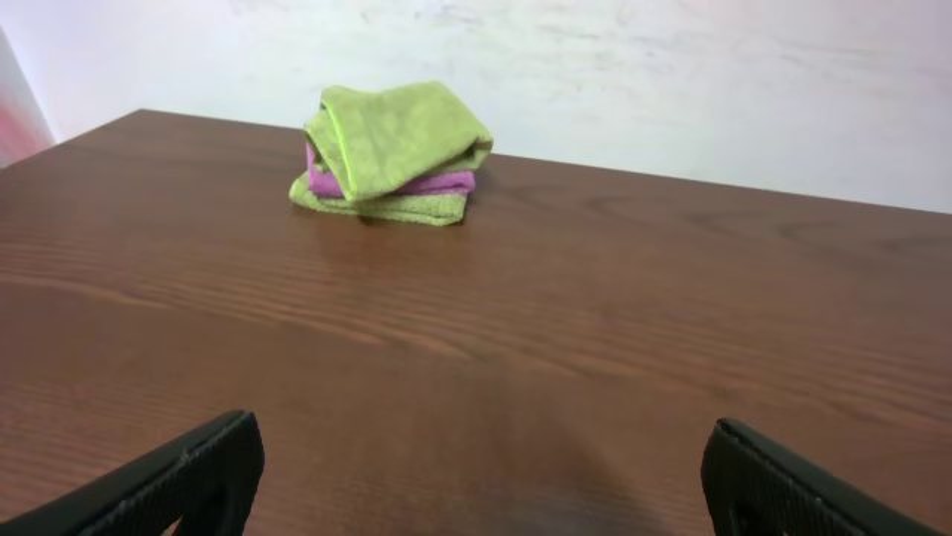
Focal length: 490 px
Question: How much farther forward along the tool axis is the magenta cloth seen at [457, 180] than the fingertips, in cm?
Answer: Roughly 38.4 centimeters.

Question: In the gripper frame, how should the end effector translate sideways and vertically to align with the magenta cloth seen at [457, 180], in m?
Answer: The gripper should go 0.022 meters left and 0.057 meters down.

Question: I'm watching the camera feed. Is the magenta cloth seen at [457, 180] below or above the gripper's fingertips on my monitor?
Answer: The magenta cloth seen at [457, 180] appears above the gripper's fingertips in the shot.

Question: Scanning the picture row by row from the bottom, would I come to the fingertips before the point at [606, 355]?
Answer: Yes.

